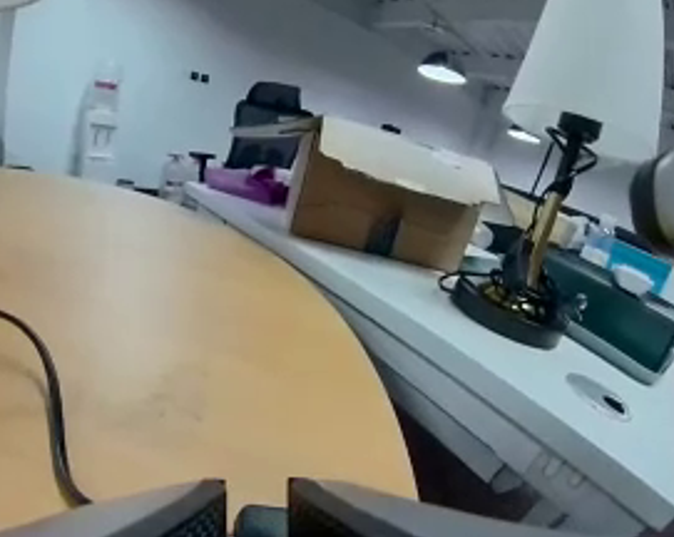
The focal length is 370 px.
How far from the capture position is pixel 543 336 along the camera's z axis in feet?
1.203

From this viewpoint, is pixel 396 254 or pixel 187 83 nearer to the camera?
pixel 396 254

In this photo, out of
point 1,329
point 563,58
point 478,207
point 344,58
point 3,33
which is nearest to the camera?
point 1,329

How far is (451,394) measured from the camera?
323mm

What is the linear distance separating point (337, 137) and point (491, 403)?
32.6cm

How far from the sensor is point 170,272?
0.318m

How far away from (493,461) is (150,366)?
292mm

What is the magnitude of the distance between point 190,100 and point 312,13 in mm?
1834

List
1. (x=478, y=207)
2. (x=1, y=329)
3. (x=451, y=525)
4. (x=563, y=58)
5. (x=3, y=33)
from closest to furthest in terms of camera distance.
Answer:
(x=451, y=525), (x=1, y=329), (x=563, y=58), (x=478, y=207), (x=3, y=33)

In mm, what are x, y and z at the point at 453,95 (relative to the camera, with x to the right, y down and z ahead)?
(2084, -2965, 6318)

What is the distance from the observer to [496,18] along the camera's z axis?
3.508m

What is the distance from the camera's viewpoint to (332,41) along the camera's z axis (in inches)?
171.29

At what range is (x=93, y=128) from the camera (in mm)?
2762

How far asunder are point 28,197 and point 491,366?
0.587 meters

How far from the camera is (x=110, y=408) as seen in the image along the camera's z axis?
0.485ft

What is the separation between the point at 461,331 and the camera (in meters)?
0.346

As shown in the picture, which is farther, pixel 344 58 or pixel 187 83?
pixel 344 58

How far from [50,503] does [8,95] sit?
375.8cm

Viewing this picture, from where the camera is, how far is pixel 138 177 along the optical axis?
3.504 metres

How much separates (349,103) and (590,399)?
5138 mm

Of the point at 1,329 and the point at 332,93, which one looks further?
the point at 332,93

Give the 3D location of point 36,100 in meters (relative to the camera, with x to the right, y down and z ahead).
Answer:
(-2.536, -1.555, 2.479)

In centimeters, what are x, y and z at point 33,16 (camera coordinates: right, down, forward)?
(-237.5, -220.9, 216.1)
